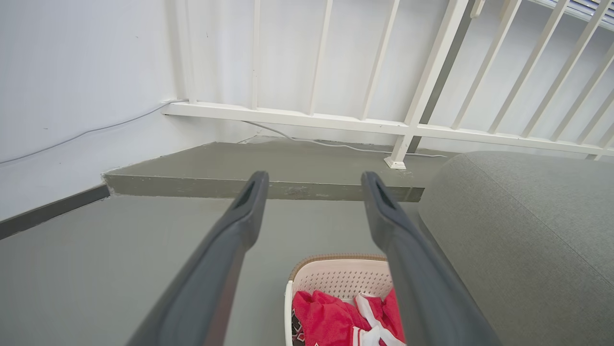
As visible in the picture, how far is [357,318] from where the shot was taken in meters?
0.466

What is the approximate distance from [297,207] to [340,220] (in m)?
0.149

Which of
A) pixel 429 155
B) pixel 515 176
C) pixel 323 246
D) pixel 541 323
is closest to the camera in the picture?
pixel 541 323

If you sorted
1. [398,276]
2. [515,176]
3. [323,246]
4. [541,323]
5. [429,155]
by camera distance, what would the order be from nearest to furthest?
[398,276] → [541,323] → [515,176] → [323,246] → [429,155]

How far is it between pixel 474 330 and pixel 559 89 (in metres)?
1.382

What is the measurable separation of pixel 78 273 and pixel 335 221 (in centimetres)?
66.6

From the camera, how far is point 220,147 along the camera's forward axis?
909 millimetres

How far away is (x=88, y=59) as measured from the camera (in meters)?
0.523

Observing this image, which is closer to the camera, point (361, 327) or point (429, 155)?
point (361, 327)

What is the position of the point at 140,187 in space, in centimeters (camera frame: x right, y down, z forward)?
(-51.4, 7.0, 71.1)

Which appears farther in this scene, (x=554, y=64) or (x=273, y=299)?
(x=554, y=64)

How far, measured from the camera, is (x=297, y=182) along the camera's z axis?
30.96 inches

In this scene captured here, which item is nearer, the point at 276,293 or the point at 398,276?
the point at 398,276

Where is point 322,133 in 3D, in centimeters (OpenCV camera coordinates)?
(7.4, -14.5, 107.6)

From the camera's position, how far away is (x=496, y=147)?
107.2 cm

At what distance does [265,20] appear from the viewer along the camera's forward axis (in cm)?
83.7

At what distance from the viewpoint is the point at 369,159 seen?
1002mm

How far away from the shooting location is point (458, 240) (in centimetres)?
53.8

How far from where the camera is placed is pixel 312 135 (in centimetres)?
107.0

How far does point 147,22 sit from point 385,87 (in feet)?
2.919

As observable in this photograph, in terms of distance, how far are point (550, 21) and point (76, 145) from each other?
1.488 metres

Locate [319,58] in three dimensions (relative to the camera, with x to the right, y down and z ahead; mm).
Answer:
(41, -328, 715)

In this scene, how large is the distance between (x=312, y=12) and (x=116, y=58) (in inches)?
25.54
